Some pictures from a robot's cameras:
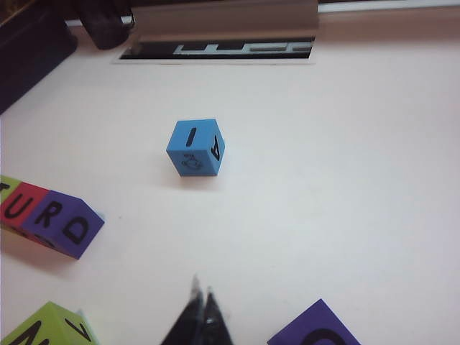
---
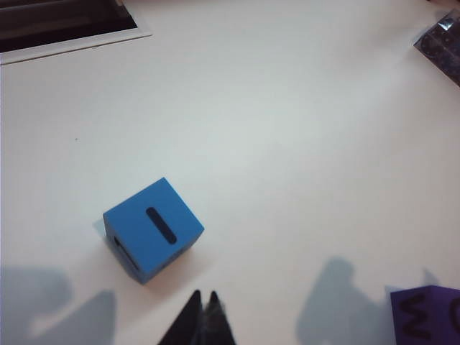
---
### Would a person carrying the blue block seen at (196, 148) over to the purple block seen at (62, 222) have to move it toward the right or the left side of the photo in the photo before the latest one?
left

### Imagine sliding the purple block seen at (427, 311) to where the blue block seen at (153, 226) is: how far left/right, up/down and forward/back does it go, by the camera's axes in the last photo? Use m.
left 0.216 metres / up 0.076 metres / back 0.042 metres

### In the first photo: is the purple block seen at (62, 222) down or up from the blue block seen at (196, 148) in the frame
down

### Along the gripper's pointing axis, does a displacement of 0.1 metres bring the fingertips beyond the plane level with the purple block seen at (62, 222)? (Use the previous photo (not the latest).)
no

